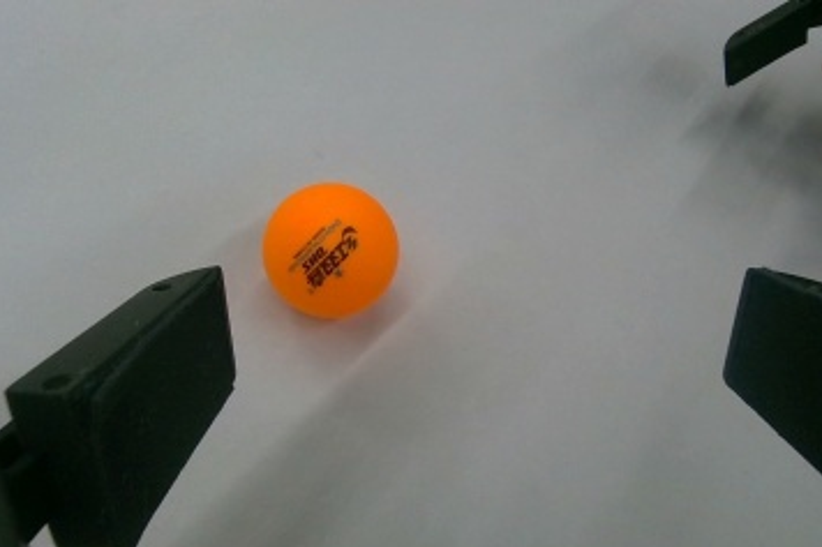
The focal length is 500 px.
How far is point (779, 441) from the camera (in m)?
0.169
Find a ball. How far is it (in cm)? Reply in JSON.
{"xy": [331, 236], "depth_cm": 13.1}
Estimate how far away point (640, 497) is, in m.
0.149
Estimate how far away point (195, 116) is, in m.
0.195
